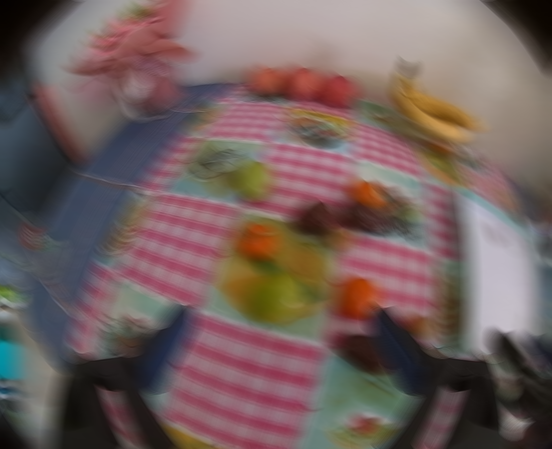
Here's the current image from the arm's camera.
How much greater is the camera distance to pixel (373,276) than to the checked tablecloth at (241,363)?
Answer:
approximately 0.036 m
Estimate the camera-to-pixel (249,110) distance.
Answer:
approximately 0.331 m
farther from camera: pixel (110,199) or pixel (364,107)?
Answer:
pixel (364,107)
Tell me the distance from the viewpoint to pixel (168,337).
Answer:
approximately 0.075 m
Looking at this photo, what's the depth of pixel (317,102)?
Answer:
approximately 0.362 m
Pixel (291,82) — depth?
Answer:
approximately 0.324 m
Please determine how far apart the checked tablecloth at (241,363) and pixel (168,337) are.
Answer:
approximately 0.112 m
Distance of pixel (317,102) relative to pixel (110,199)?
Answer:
approximately 0.426 m
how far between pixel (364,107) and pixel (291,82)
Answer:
approximately 0.162 m
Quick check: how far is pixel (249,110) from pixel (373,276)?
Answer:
approximately 0.342 m
